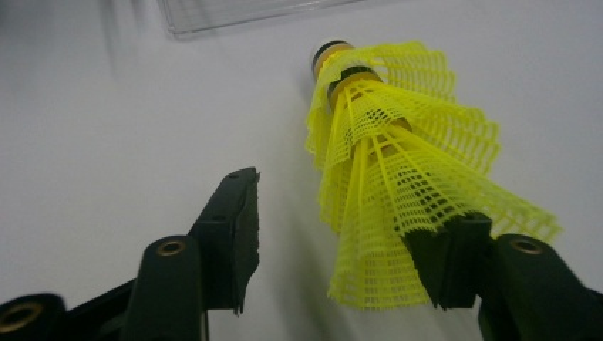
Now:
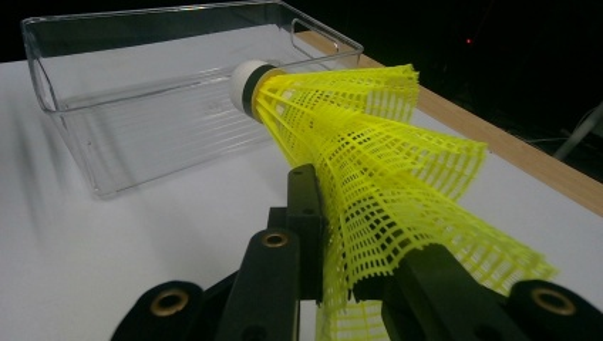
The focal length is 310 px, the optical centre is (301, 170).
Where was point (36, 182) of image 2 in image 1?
[114, 16]
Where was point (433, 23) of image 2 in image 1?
out of view
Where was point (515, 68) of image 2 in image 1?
out of view
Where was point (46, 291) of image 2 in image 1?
[116, 117]
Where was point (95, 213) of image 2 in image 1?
[169, 52]
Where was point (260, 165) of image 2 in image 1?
[359, 27]
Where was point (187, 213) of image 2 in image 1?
[266, 65]
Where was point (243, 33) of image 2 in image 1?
out of view
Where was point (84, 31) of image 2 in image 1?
out of view
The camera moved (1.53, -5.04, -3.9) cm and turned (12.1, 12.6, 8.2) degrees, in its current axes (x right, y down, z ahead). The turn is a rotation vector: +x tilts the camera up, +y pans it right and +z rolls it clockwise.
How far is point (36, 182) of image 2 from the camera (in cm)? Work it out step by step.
Match in image 1: (114, 16)
Lens distortion: small
With the camera's turn undone = (114, 16) rotated by (-12.1, -12.6, -8.2) degrees = (6, 106)
Parallax in y = 106 − 182 = -76 px
Pixels from centre = 106 − 170 = -64 px
Depth = (focal length × move down − pixels from centre × move ahead) / parallax = (310 × (-5.04) − (-64) × (-3.9)) / (-76) = (-1562.4 − 249.6) / (-76) = -1812 / (-76) = 23.8 cm
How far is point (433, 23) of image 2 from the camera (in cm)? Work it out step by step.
Match in image 1: out of view, so can't triangulate
Estimated depth ≈ 132.4 cm
